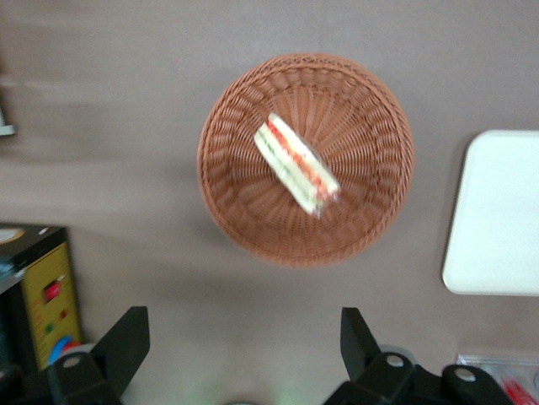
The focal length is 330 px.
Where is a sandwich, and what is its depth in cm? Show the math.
Location: (295, 164)
Edges: (278, 178), (311, 151)
Span in pixels = √((311 − 278)² + (178 − 151)²) = 43 px
Real span ≈ 5.3 cm
Distance from the camera = focal length × real span / span in pixels = 330 × 5.3 / 43 = 40.7 cm
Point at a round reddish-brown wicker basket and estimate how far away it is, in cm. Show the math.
Location: (227, 202)
Edges: (257, 255), (353, 62)
Span in pixels = √((353 − 257)² + (255 − 62)²) = 216 px
Real span ≈ 28.9 cm
Distance from the camera = focal length × real span / span in pixels = 330 × 28.9 / 216 = 44.2 cm
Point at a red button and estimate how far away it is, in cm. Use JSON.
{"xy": [56, 288], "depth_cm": 50.8}
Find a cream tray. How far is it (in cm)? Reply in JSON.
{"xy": [496, 211], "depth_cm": 51.1}
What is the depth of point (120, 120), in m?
0.486
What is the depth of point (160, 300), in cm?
57.8
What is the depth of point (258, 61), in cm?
45.7
